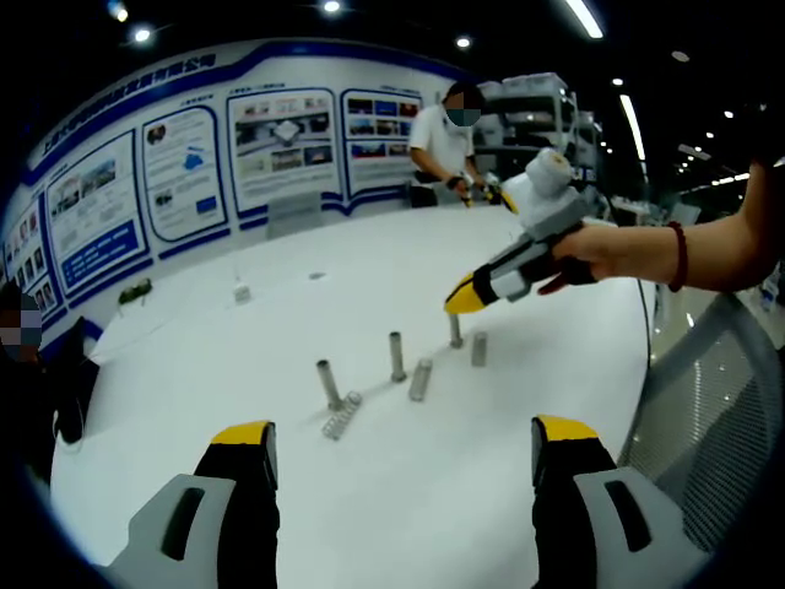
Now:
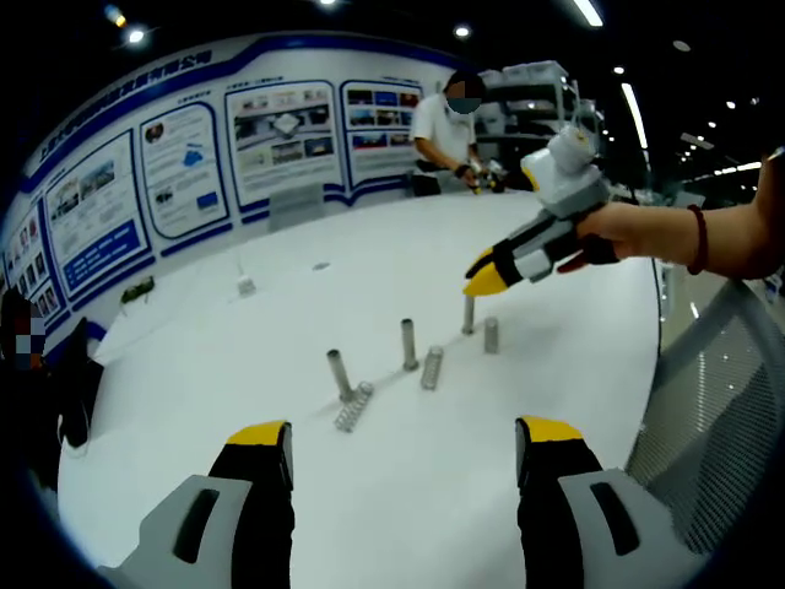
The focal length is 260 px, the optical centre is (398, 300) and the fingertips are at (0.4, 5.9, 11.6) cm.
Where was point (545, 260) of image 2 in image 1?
[519, 281]
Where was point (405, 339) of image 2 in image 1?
[393, 351]
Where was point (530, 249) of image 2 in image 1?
[505, 271]
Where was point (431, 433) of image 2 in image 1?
[417, 443]
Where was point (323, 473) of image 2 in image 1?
[311, 478]
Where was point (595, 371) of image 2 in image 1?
[581, 384]
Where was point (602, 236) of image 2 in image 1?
[579, 257]
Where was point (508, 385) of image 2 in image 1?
[495, 397]
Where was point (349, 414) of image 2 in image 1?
[337, 423]
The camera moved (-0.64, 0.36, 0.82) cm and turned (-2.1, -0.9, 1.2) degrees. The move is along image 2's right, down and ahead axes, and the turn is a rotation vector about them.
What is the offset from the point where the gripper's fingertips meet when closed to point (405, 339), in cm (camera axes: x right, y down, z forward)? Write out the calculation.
In image 1: (393, 351)
Lens distortion: small
Corrected for the turn = (393, 351) rotated by (2.1, 0.9, -1.2) degrees = (398, 341)
Parallax in x = 398 − 405 = -7 px, too small to triangulate
Depth ≈ 24.6 cm
Right of the camera = (x − centre x) × depth / focal length = (405 − 398) × 24.6 / 260 = 0.7 cm
Down from the camera = (y − centre y) × depth / focal length = (339 − 300) × 24.6 / 260 = 3.7 cm
From the fingertips = (right, down, depth) − fingertips = (0.7, 3.7, 24.6) − (0.4, 5.9, 11.6) = (0.3, -2.2, 13.0) cm
Between the fingers? no
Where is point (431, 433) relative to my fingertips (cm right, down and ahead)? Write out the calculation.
In image 1: (417, 443)
Lens distortion: too large to triangulate
Depth ≈ 19.6 cm
Right of the camera ≈ 2.7 cm
Down from the camera ≈ 11.1 cm
From the fingertips = (right, down, depth) − fingertips = (2.7, 11.1, 19.6) − (0.4, 5.9, 11.6) = (2.3, 5.2, 8.0) cm
Between the fingers? no
